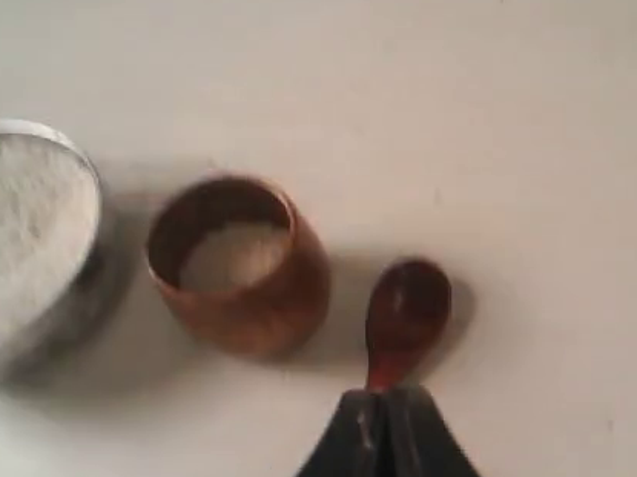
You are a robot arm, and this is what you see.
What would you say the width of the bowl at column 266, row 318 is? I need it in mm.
68 mm.
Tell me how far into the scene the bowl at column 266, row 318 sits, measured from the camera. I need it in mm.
319 mm.
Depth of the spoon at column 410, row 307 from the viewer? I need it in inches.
14.2 in.
